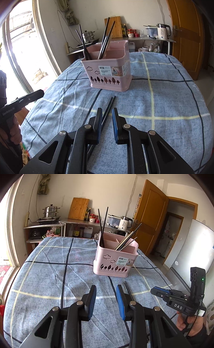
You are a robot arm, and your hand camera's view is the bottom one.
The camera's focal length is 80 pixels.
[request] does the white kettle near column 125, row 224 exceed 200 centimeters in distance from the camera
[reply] nope
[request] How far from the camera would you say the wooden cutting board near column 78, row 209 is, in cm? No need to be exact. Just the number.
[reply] 115
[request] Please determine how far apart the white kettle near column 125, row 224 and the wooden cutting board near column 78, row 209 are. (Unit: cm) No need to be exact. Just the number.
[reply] 86
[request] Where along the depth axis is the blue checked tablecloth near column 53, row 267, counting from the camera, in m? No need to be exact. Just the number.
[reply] 0.26
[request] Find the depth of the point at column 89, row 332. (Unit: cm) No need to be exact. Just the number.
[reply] 14
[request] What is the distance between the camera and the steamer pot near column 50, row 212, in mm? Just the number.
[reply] 835
